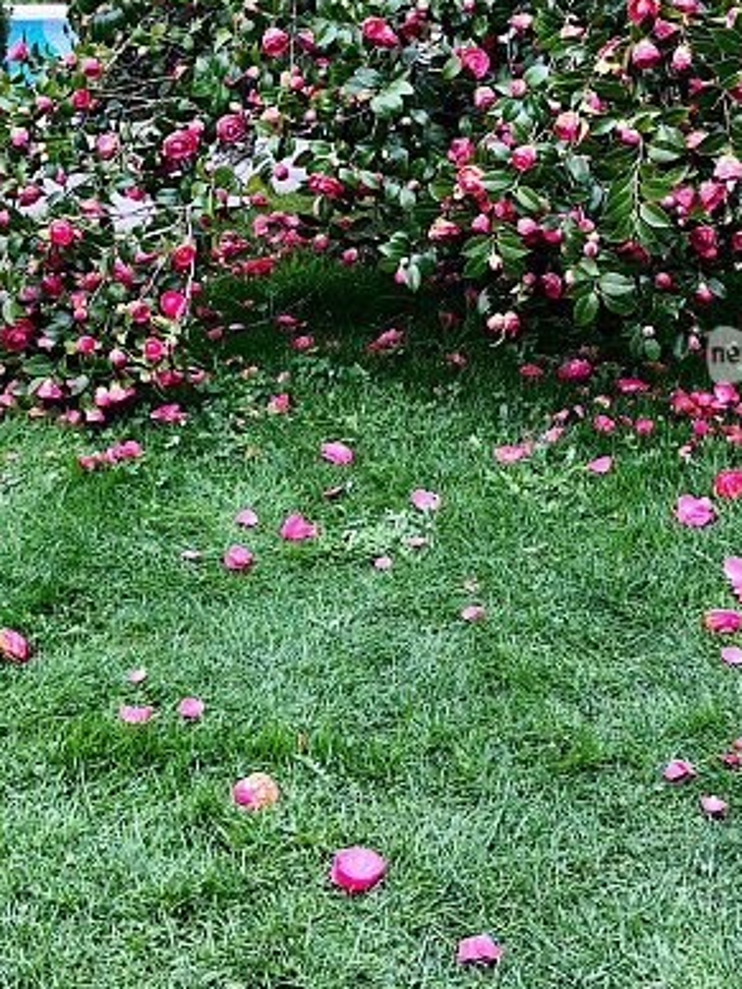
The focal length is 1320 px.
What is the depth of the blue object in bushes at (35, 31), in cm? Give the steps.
Opposite edges: (7, 31), (72, 31)
Real size ≈ 39.2 cm
Size in pixels = 72 − 7 = 65 px
Distance from the camera = focal length × real size ÷ size in pixels = 1320 × 39.2 ÷ 65 = 796.1 cm
